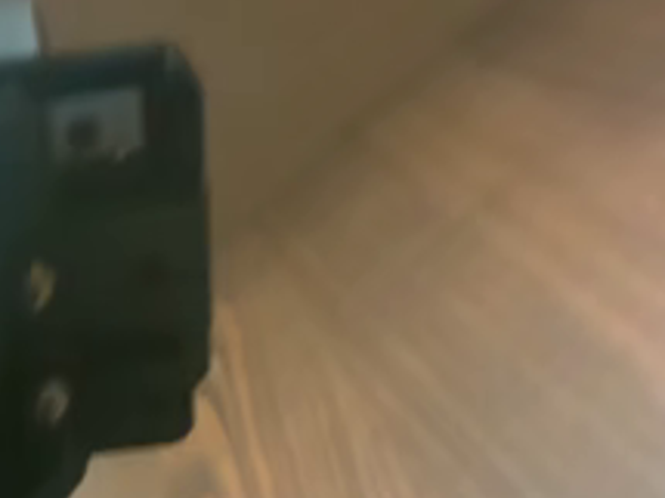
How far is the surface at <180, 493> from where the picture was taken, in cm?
67.7cm
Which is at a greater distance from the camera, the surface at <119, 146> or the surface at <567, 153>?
the surface at <567, 153>
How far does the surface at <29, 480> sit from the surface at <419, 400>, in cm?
46.4cm
